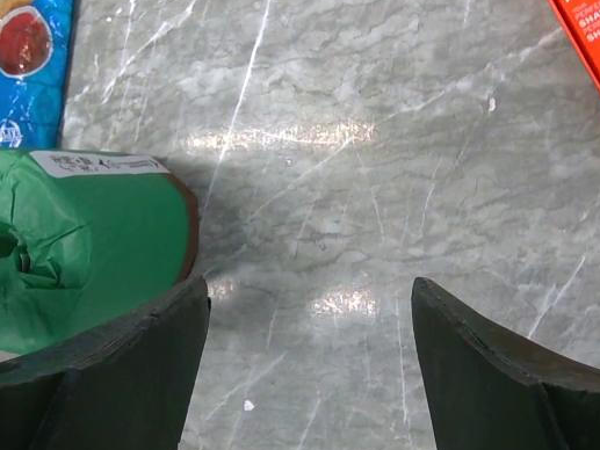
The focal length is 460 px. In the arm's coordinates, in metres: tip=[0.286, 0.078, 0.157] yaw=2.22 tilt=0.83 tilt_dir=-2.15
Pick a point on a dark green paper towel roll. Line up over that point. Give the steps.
Dark green paper towel roll: pixel (89, 233)
Spot straight below the gripper: (399, 238)
Gap right in the picture ≈ -0.133 m
Gap up in the picture ≈ 0.010 m
Picture right, in the arm's axes = (cos(yaw), sin(yaw)) = (cos(2.22), sin(2.22)) = (-0.605, 0.797)
Picture up, in the arm's axes = (-sin(yaw), cos(yaw)) = (-0.797, -0.605)
Move = gap right × picture right + gap up × picture up = -0.133 × (-0.605, 0.797) + 0.010 × (-0.797, -0.605) = (0.072, -0.112) m
Goal = tip + move = (0.286, 0.078) + (0.072, -0.112) = (0.358, -0.034) m
Distance to move = √(0.072² + (-0.112)²) = 0.133 m
Lined up already (within 0.02 m)? 0.133 ≥ 0.02, so no
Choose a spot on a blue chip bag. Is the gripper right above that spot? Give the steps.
Blue chip bag: pixel (7, 2)
Spot straight below the gripper: (399, 238)
Gap right in the picture ≈ -0.299 m
Gap up in the picture ≈ 0.174 m
Picture right, in the arm's axes = (cos(yaw), sin(yaw)) = (cos(2.22), sin(2.22)) = (-0.605, 0.797)
Picture up, in the arm's axes = (-sin(yaw), cos(yaw)) = (-0.797, -0.605)
Move = gap right × picture right + gap up × picture up = -0.299 × (-0.605, 0.797) + 0.174 × (-0.797, -0.605) = (0.042, -0.344) m
Goal = tip + move = (0.286, 0.078) + (0.042, -0.344) = (0.328, -0.266) m
Distance to move = √(0.042² + (-0.344)²) = 0.347 m
Lined up (within 0.02 m)? 0.347 ≥ 0.02, so no
